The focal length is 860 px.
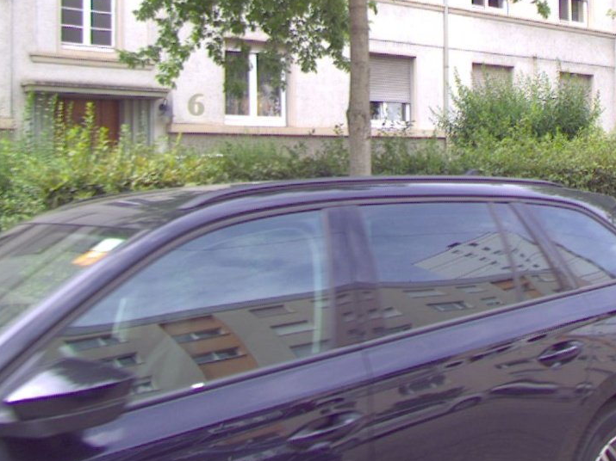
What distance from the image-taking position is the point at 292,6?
10106mm

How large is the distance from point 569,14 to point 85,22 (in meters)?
14.1

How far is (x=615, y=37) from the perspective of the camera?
24394 millimetres

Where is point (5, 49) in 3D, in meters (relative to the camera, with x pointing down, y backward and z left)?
(-2.93, -14.53, 5.01)

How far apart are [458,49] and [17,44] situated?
1054 cm

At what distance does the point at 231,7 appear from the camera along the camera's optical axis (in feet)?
34.8

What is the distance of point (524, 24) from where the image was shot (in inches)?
864

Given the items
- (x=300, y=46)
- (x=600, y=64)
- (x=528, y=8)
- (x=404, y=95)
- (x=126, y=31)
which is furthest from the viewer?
(x=600, y=64)

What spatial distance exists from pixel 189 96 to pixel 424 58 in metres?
6.30

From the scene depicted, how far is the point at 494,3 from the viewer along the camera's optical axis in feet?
71.0

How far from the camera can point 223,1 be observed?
10.3 metres

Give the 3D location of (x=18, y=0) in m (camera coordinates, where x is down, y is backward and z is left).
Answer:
(-3.77, -14.66, 4.87)

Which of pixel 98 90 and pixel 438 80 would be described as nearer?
pixel 98 90

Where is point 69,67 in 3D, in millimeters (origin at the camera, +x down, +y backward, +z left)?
(-2788, -15270, 4155)

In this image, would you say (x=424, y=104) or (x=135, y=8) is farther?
(x=424, y=104)

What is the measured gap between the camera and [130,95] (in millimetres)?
16090

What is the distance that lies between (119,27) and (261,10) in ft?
17.4

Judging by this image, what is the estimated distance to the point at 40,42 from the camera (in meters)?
15.0

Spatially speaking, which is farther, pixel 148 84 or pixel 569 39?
pixel 569 39

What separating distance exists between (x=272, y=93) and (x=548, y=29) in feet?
27.6

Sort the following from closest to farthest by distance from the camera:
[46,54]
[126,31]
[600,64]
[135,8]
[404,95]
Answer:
[135,8]
[46,54]
[126,31]
[404,95]
[600,64]

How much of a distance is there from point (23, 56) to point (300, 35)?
5.59 m

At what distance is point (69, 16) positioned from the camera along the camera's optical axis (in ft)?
51.0
